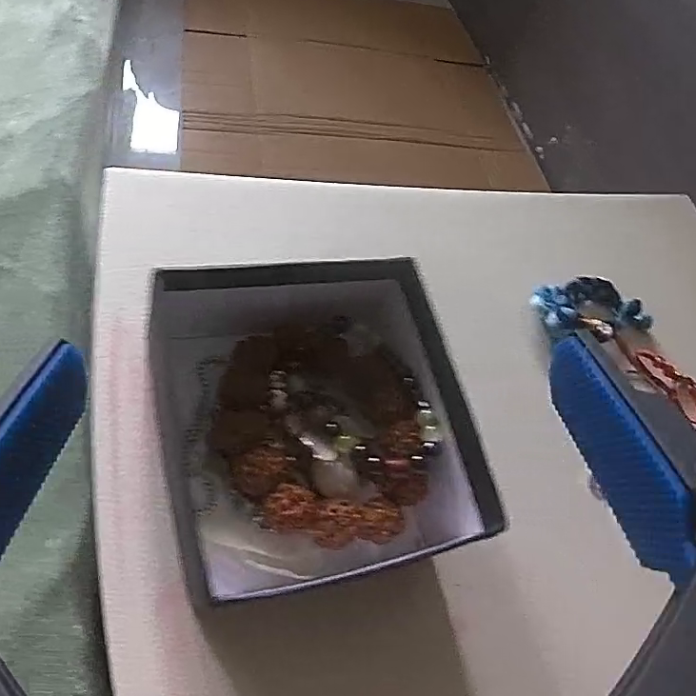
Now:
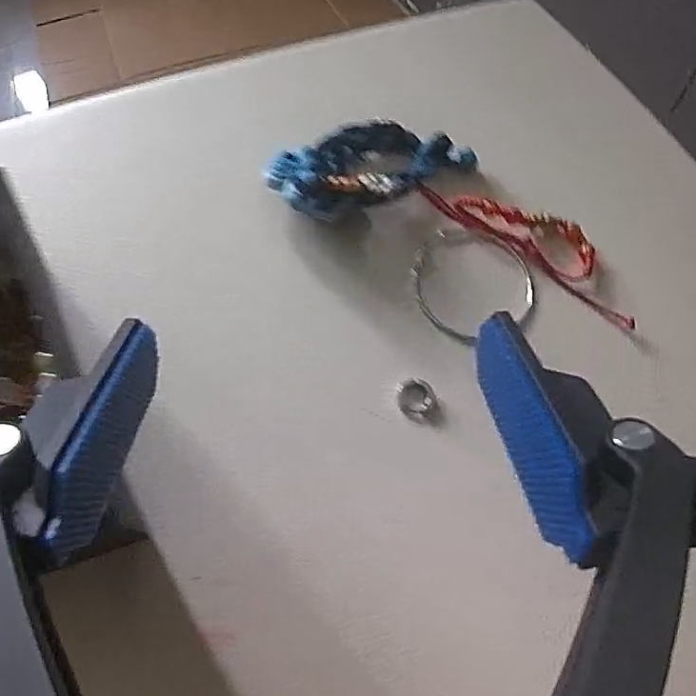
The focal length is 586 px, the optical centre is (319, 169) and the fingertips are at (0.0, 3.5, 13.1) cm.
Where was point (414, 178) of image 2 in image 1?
[616, 328]
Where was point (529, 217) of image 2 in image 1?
[676, 373]
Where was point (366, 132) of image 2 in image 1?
[592, 284]
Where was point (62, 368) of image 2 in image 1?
[462, 435]
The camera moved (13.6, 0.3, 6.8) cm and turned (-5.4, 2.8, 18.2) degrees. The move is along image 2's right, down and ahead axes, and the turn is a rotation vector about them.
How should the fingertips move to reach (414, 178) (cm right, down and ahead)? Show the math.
Match in image 1: (616, 328)
Lens distortion: too large to triangulate
Estimated depth ≈ 25.3 cm
Right of the camera = (x - centre x) · depth / focal length = (414 - 319) · 25.3 / 586 = 4.1 cm
Down from the camera = (y - centre y) · depth / focal length = (178 - 169) · 25.3 / 586 = 0.4 cm
Offset = (right, down, depth) - fingertips = (4.1, 0.4, 25.3) - (0.0, 3.5, 13.1) = (4.1, -3.1, 12.2) cm
Between the fingers? no
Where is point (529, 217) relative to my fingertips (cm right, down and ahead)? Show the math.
Match in image 1: (676, 373)
Lens distortion: too large to triangulate
Estimated depth ≈ 24.5 cm
Right of the camera ≈ 9.2 cm
Down from the camera ≈ 2.1 cm
Offset = (right, down, depth) - fingertips = (9.2, 2.1, 24.5) - (0.0, 3.5, 13.1) = (9.2, -1.4, 11.4) cm
Between the fingers? no
